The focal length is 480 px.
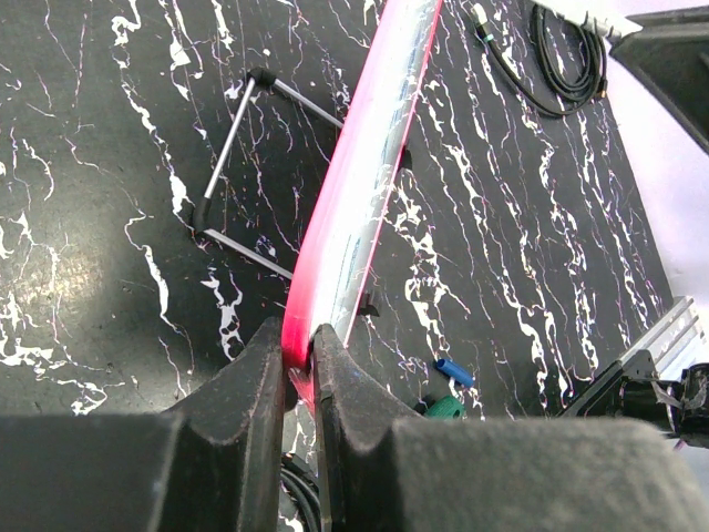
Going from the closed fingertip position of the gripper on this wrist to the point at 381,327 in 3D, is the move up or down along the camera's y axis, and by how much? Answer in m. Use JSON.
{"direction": "down", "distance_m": 0.036}

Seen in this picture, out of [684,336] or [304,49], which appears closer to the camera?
[304,49]

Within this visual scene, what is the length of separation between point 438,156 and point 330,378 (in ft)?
1.485

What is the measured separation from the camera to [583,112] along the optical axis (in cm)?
72.5

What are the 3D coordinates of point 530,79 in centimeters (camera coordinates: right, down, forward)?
(22.7, -24.4, 65.1)

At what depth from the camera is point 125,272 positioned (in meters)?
0.304

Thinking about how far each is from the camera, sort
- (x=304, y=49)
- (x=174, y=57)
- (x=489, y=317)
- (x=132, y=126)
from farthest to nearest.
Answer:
(x=489, y=317), (x=304, y=49), (x=174, y=57), (x=132, y=126)

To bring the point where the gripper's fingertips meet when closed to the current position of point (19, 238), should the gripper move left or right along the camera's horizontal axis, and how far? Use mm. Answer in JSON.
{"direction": "left", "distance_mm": 184}

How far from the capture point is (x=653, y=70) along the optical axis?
0.255 m

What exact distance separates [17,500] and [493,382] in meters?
0.521

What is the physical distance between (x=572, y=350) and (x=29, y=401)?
573 mm

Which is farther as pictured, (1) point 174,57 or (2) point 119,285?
(1) point 174,57

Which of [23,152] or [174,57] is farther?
[174,57]

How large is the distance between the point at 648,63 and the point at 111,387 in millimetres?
350

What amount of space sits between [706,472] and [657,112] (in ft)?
1.814

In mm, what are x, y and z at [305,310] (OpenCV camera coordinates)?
(-12, 10, 109)

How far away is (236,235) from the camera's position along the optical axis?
358 millimetres

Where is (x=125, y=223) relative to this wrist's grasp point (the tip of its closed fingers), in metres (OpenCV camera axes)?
(-0.137, -0.048, 0.161)

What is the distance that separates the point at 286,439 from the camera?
0.357 metres

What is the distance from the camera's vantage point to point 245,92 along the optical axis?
0.382 m

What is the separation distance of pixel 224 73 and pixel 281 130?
0.063 m

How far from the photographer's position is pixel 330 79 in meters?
0.442

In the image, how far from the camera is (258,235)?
370mm

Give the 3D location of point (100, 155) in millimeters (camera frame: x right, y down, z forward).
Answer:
(-171, -74, 305)

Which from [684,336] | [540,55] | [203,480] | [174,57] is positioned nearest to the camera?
[203,480]

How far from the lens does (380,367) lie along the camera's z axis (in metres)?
0.422

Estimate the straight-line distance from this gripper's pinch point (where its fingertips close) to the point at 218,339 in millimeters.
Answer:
208
